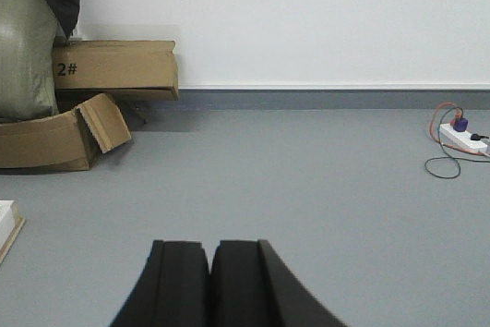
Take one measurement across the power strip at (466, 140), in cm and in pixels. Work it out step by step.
Physical span ≈ 20.2 cm
Endpoints: (440, 127), (485, 150)
Span in the image = √((485 − 440)² + (150 − 127)²) = 51 px
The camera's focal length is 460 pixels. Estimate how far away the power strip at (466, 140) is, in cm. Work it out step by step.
Distance = focal length × physical span ÷ span in the image = 460 × 20.2 ÷ 51 = 182.2 cm
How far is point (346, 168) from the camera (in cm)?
179.4
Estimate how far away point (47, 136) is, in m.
1.68
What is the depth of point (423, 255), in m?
1.39
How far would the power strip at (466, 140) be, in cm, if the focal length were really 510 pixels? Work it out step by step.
Distance = focal length × physical span ÷ span in the image = 510 × 20.2 ÷ 51 = 202.0 cm
